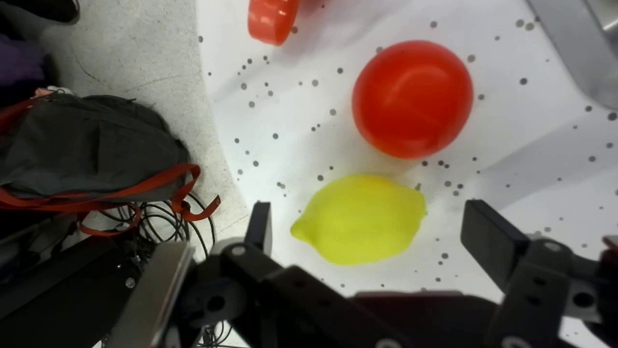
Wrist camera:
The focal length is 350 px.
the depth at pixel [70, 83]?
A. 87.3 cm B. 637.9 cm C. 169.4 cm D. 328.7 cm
A.

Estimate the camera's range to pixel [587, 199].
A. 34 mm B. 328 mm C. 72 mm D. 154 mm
D.

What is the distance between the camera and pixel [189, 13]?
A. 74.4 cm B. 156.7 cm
A.

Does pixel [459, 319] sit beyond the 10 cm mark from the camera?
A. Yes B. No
B.

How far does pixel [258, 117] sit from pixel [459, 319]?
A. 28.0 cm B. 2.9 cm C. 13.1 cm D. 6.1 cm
C.

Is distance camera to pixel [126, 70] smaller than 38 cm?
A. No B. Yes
A.

